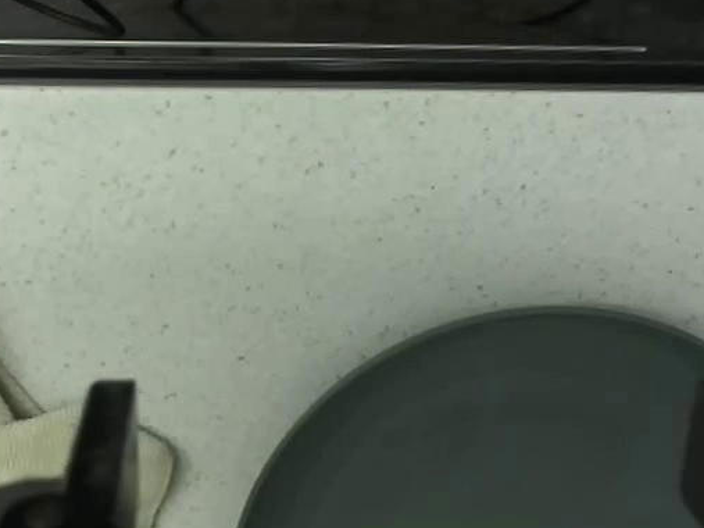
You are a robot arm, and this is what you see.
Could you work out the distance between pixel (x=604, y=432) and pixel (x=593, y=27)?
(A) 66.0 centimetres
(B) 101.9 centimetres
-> (B) 101.9 centimetres
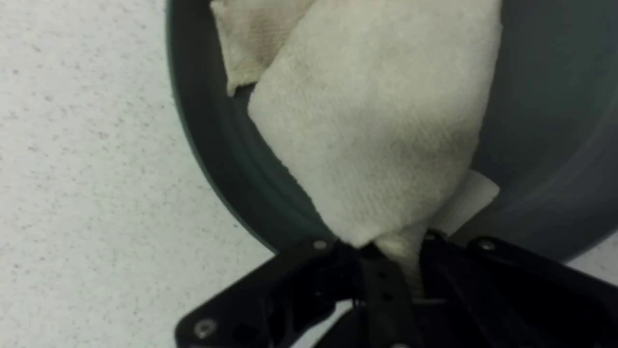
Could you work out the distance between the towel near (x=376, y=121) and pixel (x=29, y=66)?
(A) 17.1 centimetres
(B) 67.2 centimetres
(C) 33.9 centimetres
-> (A) 17.1 centimetres
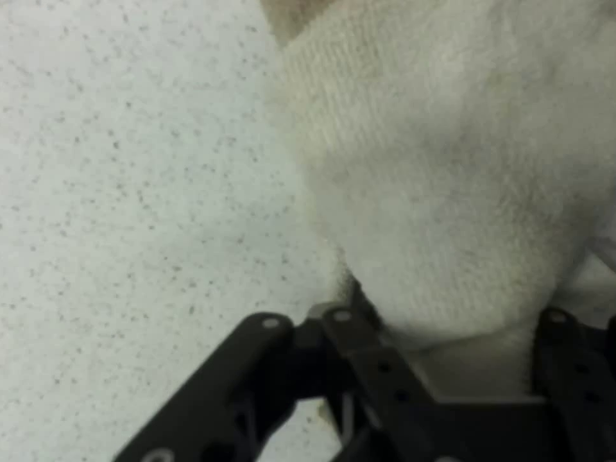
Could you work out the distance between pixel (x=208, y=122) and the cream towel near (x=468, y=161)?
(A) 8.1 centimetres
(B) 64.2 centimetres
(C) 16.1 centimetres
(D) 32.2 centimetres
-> (A) 8.1 centimetres
